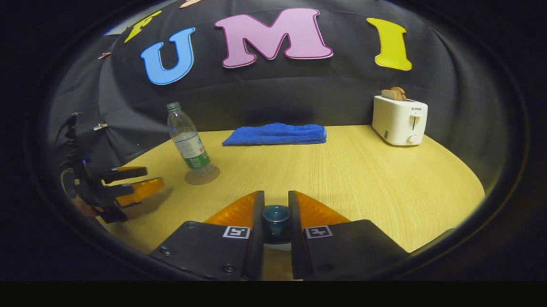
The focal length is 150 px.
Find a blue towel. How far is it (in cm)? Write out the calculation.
Location: (275, 133)
Endpoints: (230, 135), (326, 132)
Span in the image = sqrt((326 - 230)^2 + (135 - 132)^2) = 96 px
True span ≈ 37.1 cm
Depth = focal length * true span / span in the image = 150 * 37.1 / 96 = 58.0 cm
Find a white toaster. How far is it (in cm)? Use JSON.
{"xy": [400, 115], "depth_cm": 33.3}
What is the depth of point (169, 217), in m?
0.216
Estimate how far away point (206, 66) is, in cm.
50.7
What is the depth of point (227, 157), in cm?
46.4
